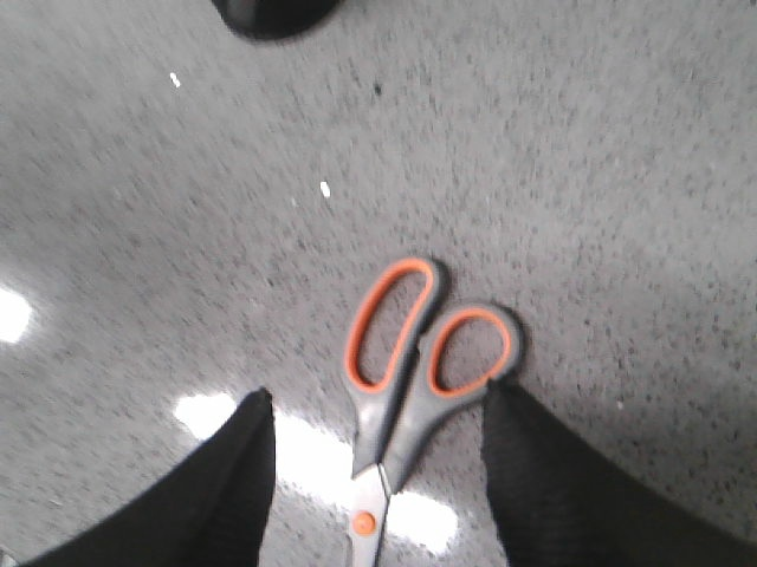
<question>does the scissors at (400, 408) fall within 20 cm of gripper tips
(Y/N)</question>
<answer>Y</answer>
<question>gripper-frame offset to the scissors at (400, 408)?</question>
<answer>right: 0.9 cm, down: 7.6 cm and forward: 12.1 cm</answer>
